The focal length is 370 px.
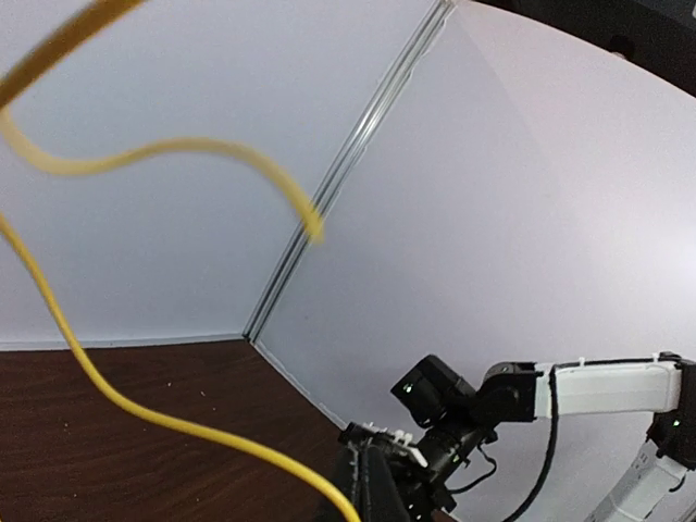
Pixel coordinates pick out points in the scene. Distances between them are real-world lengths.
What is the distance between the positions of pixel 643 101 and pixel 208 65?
77.2 centimetres

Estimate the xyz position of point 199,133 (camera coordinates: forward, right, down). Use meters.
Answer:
(0.487, -0.235, -0.207)

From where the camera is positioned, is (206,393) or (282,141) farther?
(282,141)

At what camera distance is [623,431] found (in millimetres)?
487

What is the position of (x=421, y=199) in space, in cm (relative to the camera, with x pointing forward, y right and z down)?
(70.7, 12.7, -14.3)

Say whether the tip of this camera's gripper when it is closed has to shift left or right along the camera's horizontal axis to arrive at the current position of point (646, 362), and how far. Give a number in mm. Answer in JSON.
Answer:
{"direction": "right", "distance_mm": 320}

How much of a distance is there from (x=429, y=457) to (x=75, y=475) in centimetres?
39.4

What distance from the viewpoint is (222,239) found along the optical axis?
642 millimetres

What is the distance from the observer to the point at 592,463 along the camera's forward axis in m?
0.506

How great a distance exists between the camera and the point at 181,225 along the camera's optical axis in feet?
1.799

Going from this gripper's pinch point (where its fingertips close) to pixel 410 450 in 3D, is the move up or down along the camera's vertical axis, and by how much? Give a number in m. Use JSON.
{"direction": "down", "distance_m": 0.130}

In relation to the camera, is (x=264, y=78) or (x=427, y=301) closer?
(x=264, y=78)

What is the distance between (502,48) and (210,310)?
834mm

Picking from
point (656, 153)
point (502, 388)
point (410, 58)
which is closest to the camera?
point (502, 388)

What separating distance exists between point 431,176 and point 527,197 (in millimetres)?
195

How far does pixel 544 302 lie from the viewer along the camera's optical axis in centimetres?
58.8

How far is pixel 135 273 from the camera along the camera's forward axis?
20.38 inches

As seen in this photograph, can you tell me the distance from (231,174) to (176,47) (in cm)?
23.9

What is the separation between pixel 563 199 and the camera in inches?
23.02

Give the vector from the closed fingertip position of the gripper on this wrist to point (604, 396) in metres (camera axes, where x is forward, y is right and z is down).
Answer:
(0.224, 0.265, 0.081)

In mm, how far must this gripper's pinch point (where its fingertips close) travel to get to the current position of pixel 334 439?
591

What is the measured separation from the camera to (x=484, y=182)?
25.75 inches

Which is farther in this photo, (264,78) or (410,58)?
(410,58)

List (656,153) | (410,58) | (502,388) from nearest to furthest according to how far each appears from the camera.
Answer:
(502,388) → (656,153) → (410,58)

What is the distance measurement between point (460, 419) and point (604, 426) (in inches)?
13.93

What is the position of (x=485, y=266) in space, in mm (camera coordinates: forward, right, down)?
(641, 234, -9)

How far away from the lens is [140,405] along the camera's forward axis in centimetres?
43.9
